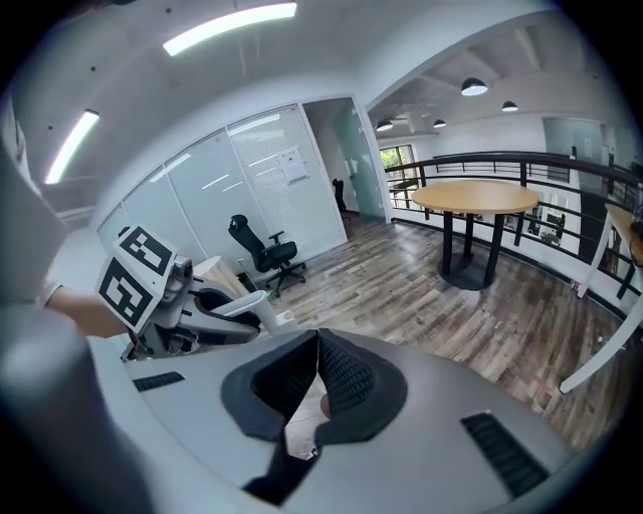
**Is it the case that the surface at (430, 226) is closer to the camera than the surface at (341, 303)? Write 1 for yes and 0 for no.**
0

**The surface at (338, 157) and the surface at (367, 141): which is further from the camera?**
the surface at (338, 157)

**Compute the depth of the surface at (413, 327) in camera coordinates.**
0.92 meters

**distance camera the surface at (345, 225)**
3.43 meters

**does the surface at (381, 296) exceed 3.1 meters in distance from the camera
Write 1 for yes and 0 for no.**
0

